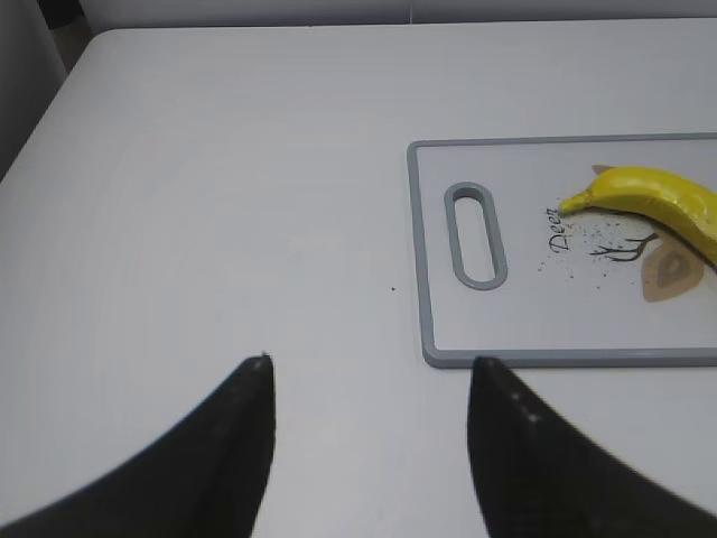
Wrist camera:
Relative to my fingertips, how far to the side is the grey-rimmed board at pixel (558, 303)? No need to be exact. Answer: Right: 137 mm.
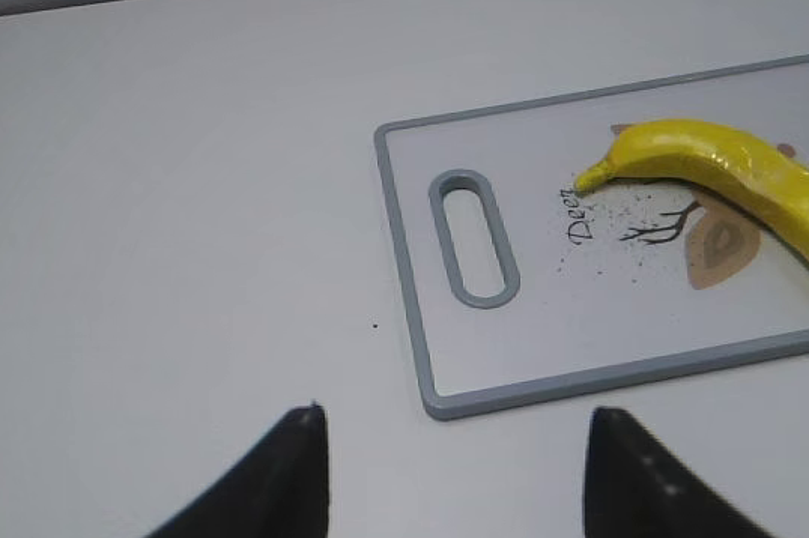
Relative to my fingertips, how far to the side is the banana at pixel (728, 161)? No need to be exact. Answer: Right: 162 mm.
